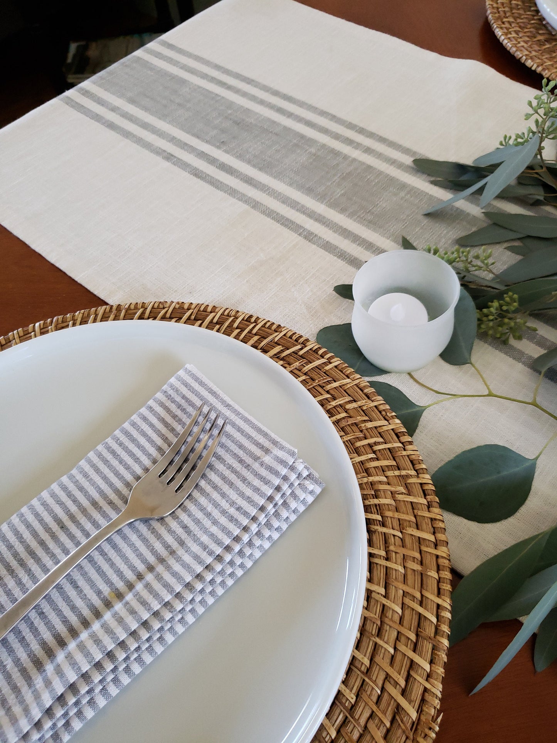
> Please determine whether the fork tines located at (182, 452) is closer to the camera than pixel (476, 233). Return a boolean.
True
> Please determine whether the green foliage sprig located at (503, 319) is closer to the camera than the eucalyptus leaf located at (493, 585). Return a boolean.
False
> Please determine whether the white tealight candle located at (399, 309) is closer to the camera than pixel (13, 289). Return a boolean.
True
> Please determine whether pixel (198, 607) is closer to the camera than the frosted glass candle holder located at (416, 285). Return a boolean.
True
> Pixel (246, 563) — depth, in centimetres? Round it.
43 cm, roughly.
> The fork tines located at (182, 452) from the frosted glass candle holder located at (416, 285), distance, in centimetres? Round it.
That's roughly 20 cm.
